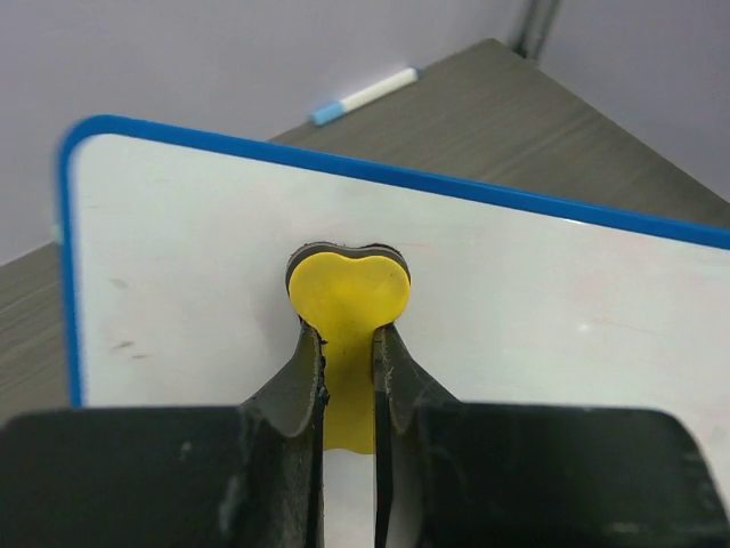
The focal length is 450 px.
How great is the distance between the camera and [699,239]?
13.0 centimetres

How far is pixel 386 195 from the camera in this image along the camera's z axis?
0.135 meters

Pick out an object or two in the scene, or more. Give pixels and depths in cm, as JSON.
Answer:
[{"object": "yellow eraser", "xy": [348, 291], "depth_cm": 12.9}]

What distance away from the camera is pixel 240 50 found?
1.073ft

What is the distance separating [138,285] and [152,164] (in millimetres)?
41

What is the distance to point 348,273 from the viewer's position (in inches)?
5.03

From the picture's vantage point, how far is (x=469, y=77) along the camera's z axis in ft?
1.492

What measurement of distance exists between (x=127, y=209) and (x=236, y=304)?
0.046m

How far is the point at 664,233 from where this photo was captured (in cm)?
13.0

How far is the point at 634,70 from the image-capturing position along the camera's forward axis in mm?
432

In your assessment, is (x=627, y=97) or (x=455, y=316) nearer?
(x=455, y=316)

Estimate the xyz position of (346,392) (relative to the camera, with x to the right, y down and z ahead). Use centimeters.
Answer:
(-0.6, 3.5, 13.7)

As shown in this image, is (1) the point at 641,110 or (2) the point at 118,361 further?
(1) the point at 641,110

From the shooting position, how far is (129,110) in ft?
1.014

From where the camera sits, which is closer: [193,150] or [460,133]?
[193,150]

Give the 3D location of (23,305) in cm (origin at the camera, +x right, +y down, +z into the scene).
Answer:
(-24.2, 2.0, 31.2)

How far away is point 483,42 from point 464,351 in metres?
0.451

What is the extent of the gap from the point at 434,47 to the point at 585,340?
398 mm
